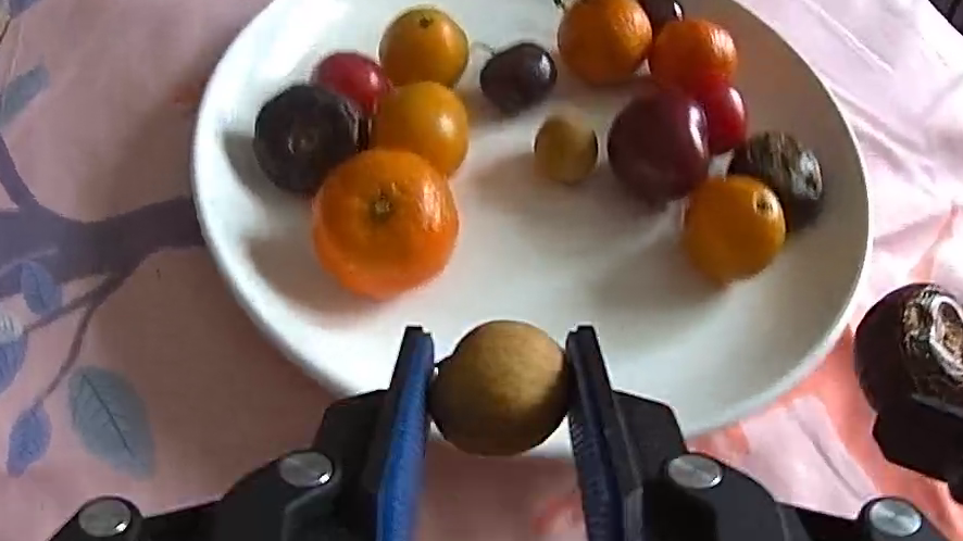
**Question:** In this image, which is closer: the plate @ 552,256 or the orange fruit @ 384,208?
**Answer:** orange fruit

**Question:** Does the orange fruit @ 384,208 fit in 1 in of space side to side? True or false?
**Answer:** false

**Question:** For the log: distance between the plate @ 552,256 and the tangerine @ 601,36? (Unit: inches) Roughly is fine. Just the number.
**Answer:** 4

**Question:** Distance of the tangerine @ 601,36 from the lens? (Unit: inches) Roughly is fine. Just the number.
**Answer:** 11

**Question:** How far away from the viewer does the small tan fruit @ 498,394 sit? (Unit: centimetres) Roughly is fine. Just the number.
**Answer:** 11

